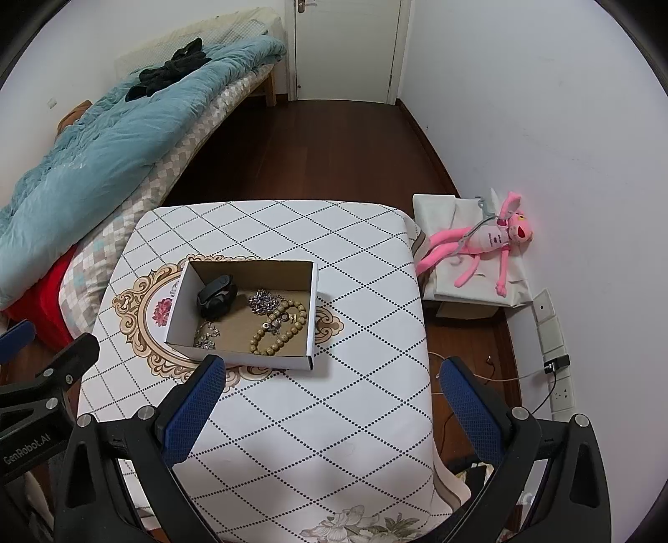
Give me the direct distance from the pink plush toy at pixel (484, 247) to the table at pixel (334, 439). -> Looks like 27.1 inches.
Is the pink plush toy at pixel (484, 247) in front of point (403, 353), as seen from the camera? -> nope
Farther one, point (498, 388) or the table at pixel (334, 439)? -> It would be point (498, 388).
